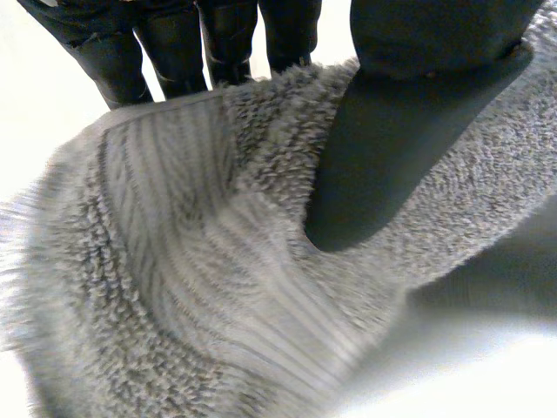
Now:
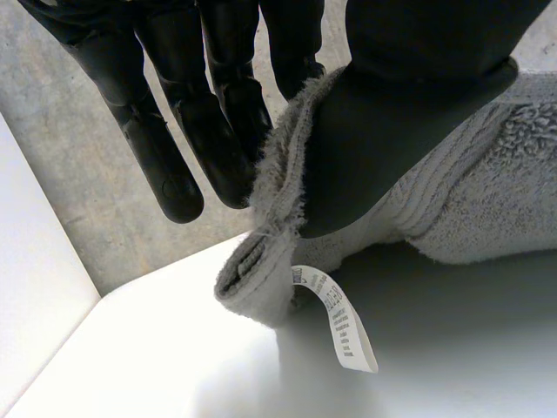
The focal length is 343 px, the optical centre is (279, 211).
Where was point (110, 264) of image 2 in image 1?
out of view
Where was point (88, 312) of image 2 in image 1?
out of view
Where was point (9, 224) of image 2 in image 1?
out of view
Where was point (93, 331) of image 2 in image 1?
out of view
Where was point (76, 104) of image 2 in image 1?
out of view
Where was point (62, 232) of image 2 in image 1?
out of view
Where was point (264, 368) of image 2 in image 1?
out of view
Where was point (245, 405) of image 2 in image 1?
out of view
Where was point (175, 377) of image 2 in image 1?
out of view
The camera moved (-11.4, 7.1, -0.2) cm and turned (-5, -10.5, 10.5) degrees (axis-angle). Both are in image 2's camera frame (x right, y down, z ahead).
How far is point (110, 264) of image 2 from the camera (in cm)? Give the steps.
In image 1: out of view, so can't triangulate
Depth ≈ 59.9 cm
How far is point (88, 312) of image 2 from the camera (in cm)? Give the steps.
In image 1: out of view, so can't triangulate
Depth ≈ 52.9 cm
